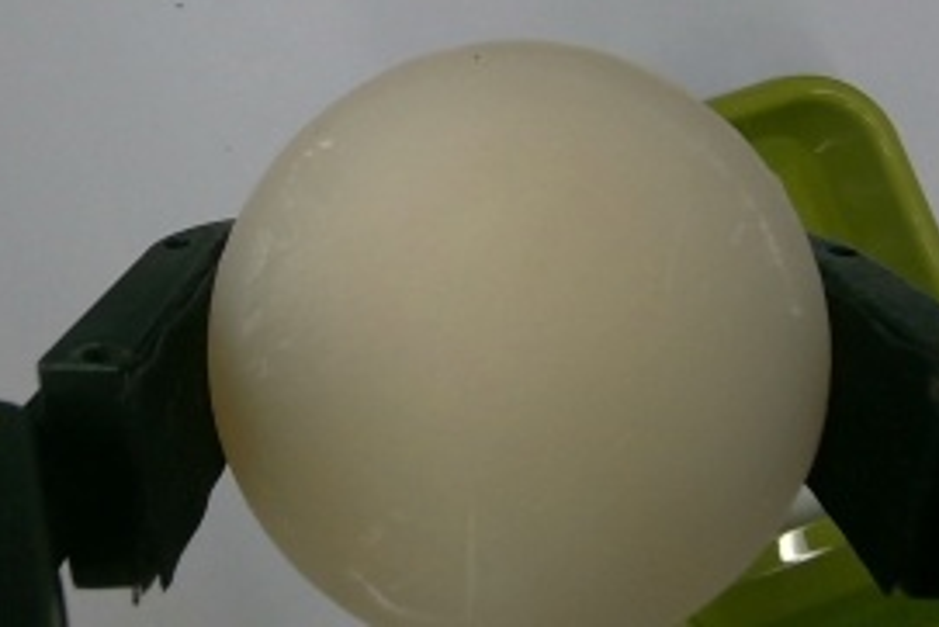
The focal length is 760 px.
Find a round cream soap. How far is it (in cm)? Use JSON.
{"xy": [521, 355], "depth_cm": 6.8}
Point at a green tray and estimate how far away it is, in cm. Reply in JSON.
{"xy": [819, 129], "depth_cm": 18.5}
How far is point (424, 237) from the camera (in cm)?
6.9
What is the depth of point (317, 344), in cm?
7.1
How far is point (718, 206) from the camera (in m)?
0.071
